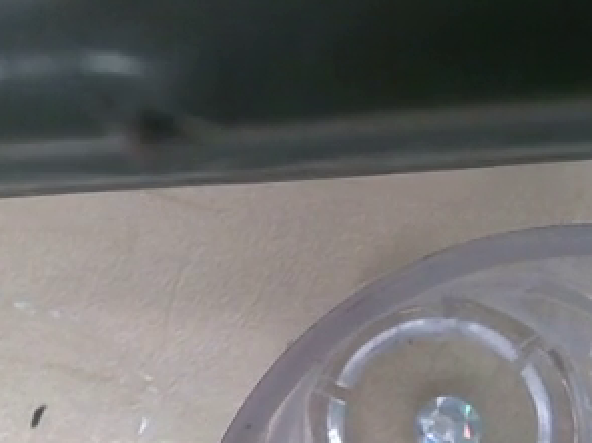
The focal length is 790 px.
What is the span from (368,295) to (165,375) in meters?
0.049

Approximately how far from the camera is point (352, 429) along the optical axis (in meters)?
0.170

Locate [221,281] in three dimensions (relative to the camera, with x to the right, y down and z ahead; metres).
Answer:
(-0.017, 0.013, 0.176)

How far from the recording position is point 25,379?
17.8 centimetres

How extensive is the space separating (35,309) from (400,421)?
0.282 ft

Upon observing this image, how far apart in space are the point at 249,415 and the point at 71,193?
0.213 ft

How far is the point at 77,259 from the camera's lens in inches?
7.00

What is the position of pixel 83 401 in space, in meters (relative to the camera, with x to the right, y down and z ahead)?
(-0.049, 0.042, 0.177)

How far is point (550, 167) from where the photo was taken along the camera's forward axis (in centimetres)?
17.2

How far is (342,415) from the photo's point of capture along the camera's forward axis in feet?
0.558

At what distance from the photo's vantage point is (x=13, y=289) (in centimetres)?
17.9

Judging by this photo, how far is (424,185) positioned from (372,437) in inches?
2.17

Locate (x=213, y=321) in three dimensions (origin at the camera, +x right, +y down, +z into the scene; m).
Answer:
(-0.019, 0.022, 0.176)

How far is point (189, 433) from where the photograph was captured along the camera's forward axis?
176 mm

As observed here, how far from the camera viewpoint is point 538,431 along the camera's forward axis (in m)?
0.169

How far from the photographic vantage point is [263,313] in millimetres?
175
